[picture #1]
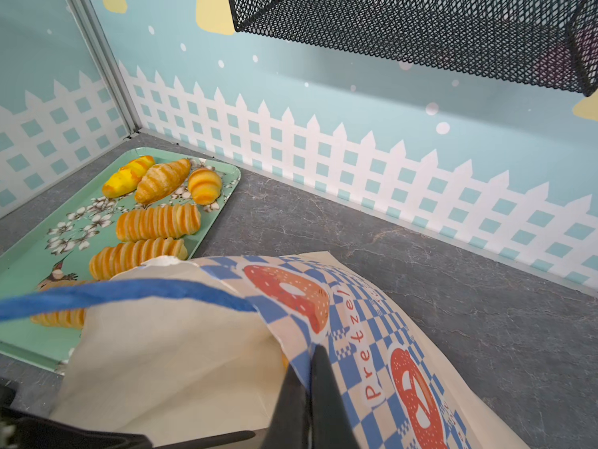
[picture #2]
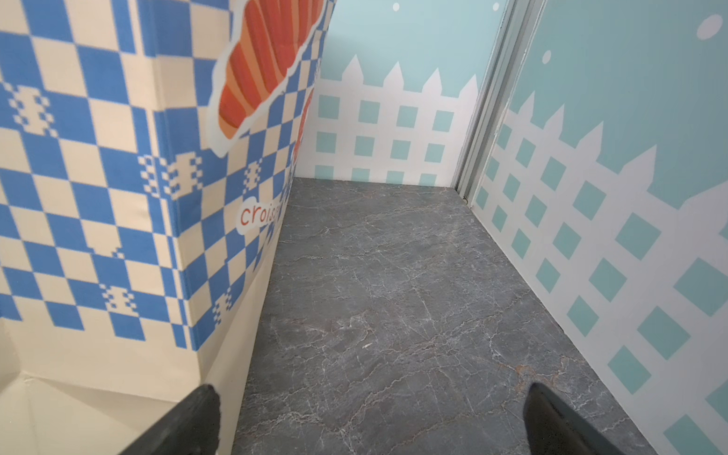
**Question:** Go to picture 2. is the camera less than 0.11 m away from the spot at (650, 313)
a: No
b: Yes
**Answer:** a

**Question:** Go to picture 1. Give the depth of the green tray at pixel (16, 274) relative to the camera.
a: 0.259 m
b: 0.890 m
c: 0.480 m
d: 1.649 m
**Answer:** c

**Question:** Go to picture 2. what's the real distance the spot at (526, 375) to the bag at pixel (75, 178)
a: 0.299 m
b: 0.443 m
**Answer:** a

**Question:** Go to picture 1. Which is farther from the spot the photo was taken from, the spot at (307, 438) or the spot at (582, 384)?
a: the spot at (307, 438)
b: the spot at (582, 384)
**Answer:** b

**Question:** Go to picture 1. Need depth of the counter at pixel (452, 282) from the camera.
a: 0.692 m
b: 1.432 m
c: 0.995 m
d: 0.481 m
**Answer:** d

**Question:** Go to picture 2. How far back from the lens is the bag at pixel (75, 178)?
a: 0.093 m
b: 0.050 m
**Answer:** a

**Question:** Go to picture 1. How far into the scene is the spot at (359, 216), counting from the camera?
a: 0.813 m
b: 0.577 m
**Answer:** b

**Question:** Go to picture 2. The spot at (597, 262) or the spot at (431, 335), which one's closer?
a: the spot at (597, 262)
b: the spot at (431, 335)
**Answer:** b

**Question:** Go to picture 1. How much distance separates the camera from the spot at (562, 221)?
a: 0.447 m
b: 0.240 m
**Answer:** a

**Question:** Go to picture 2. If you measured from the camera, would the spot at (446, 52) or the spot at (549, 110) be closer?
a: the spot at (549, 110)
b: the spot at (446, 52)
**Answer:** a

